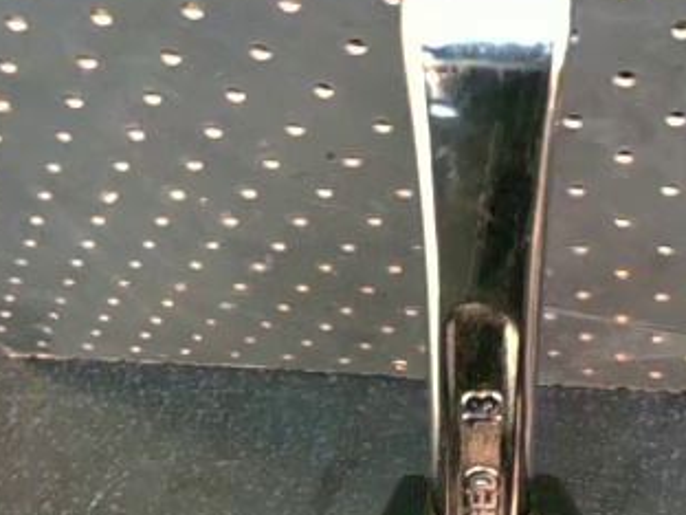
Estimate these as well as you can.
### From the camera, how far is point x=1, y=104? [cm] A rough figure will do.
Point x=1, y=104 sits about 24cm away.

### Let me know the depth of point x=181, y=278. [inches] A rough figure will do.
About 12in.

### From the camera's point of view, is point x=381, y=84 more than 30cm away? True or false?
false

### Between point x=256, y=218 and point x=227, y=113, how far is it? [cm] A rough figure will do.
Best guess: 5cm.

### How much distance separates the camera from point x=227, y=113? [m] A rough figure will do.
I'd estimate 0.21m.

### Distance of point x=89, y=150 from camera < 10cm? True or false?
false

